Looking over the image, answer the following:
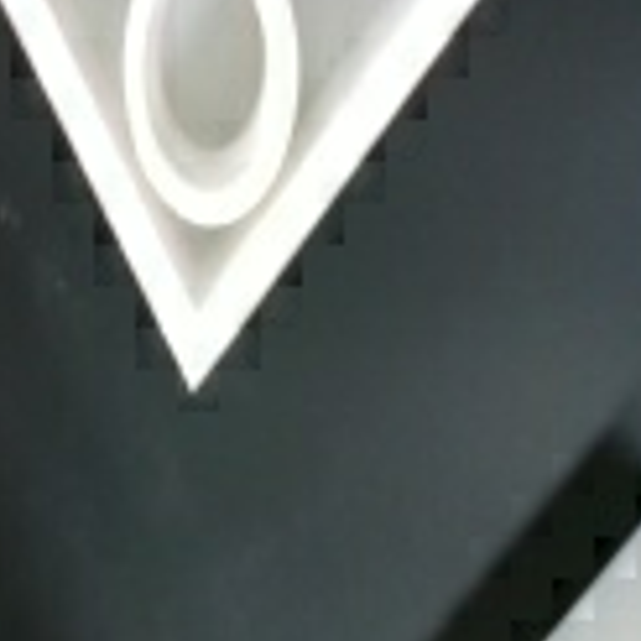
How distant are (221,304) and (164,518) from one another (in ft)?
0.184

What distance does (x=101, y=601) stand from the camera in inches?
7.54

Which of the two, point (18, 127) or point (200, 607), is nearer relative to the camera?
point (18, 127)

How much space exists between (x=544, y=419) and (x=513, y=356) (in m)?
0.012

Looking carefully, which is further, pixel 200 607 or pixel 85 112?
pixel 200 607

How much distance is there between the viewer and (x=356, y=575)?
0.201 meters

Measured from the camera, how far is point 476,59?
18.7 centimetres

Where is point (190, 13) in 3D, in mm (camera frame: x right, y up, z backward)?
(-27, 37, -173)

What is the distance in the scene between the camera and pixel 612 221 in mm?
197

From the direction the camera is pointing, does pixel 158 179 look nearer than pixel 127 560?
Yes

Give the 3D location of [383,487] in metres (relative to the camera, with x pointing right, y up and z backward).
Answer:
(0.015, -0.022, -0.199)

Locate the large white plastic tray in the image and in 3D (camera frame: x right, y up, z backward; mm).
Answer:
(200, 257), at (-22, 7, -153)

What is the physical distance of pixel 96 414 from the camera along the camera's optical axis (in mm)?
185

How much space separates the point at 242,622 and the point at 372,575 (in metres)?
0.032

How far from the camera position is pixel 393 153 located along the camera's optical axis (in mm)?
187

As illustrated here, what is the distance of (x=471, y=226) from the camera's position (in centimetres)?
19.2

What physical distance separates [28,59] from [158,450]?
5.7cm

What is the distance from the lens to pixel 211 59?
176mm
